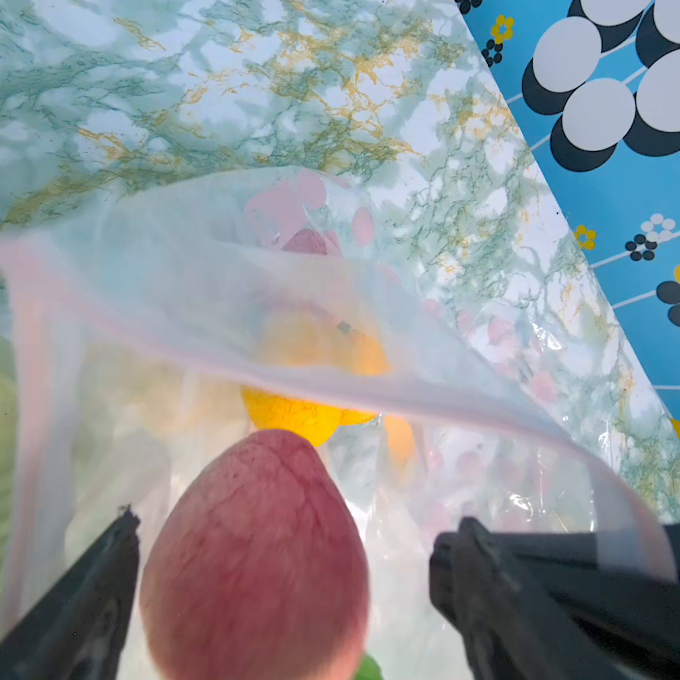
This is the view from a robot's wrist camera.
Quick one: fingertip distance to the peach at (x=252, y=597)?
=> Around 18mm to the peach at (x=252, y=597).
